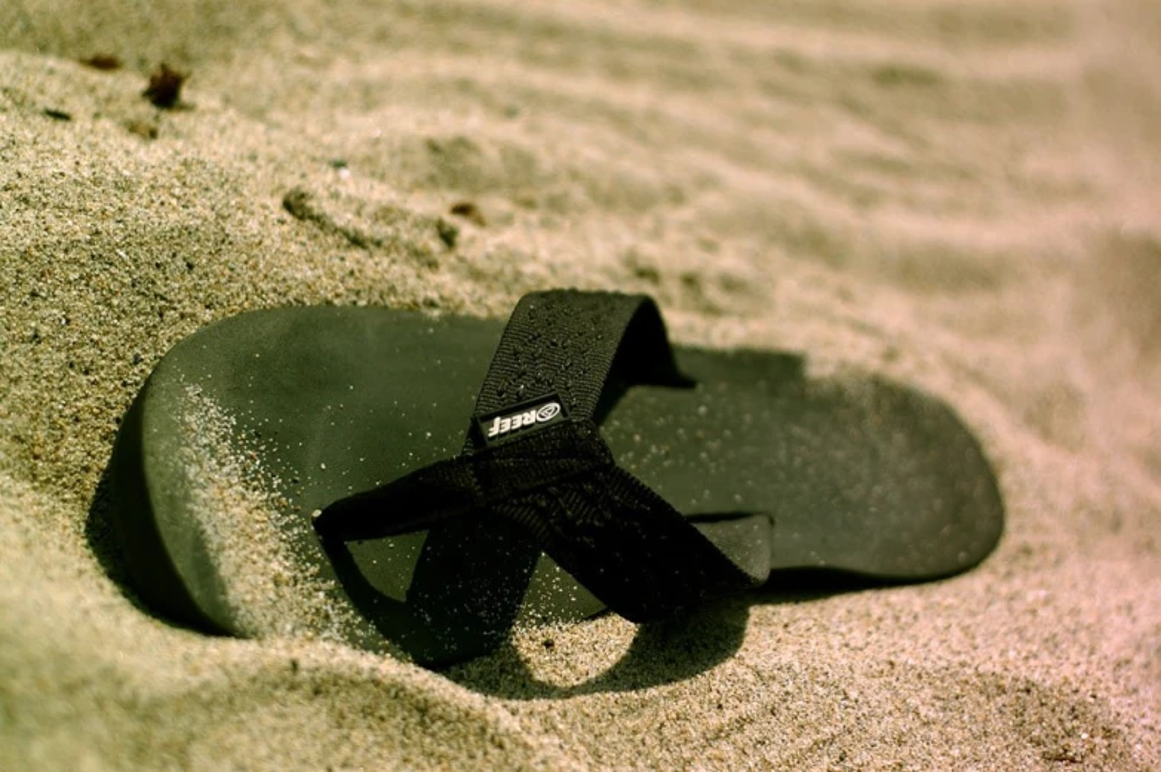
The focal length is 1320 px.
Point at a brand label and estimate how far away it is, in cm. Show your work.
Position in the image: (521, 418)
Endpoints: (481, 431), (561, 406)
Span in pixels = √((561 − 481)² + (431 − 406)²) = 84 px
Actual span ≈ 2.6 cm
Distance from the camera = focal length × actual span / span in pixels = 1320 × 2.6 / 84 = 40.9 cm
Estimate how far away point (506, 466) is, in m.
0.393
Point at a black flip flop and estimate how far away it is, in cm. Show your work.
Position in the image: (534, 476)
Endpoints: (111, 476), (994, 476)
Span in pixels = 994 − 111 = 883 px
Actual span ≈ 27.6 cm
Distance from the camera = focal length × actual span / span in pixels = 1320 × 27.6 / 883 = 41.3 cm
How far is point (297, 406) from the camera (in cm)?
41.3
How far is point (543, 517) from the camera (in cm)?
39.0
